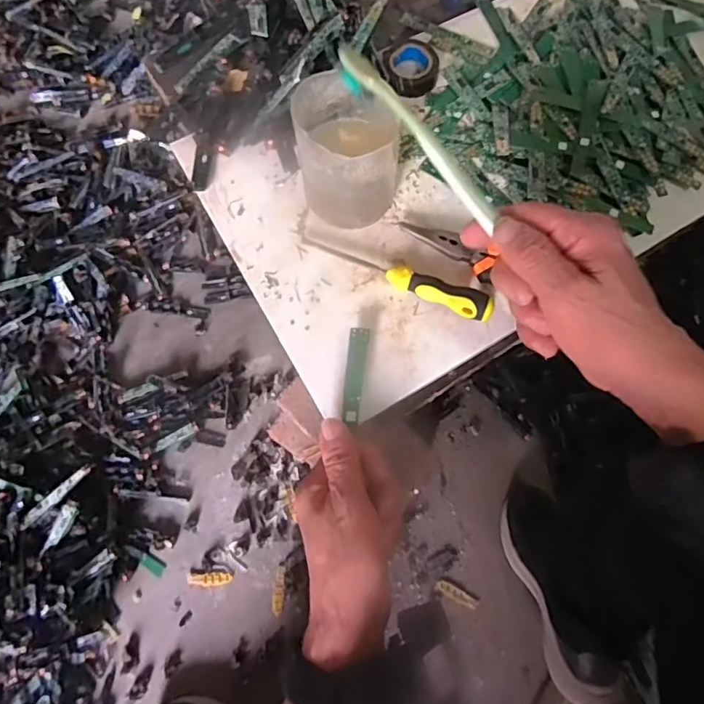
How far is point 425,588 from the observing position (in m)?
0.754

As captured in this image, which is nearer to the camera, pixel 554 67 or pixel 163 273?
pixel 554 67

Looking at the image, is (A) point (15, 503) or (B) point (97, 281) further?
(B) point (97, 281)

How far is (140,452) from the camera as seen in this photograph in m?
0.794

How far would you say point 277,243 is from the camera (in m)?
0.430

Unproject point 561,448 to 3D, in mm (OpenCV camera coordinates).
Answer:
(306, 134, 779)

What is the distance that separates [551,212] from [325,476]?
213 millimetres

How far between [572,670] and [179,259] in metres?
0.784

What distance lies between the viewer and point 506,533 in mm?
757

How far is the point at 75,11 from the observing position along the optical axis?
103.2cm

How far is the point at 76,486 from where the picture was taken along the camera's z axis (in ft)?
2.473

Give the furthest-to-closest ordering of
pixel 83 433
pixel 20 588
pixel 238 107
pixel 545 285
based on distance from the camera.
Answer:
1. pixel 83 433
2. pixel 20 588
3. pixel 238 107
4. pixel 545 285

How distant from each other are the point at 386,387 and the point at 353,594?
13.7cm

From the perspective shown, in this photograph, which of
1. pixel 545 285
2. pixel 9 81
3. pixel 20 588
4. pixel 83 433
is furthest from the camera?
pixel 9 81

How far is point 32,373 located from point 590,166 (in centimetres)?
79.8

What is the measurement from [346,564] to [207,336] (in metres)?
0.609

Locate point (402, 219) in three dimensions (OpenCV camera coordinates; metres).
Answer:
(0.044, -0.113, 0.436)

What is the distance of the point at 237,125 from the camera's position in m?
0.434

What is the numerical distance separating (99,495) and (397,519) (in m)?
0.550

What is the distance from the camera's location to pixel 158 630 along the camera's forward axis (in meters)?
0.753

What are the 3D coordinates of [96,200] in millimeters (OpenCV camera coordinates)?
(-423, -259, 897)

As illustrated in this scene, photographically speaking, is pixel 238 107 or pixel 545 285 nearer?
pixel 545 285

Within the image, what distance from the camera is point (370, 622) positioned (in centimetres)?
31.5
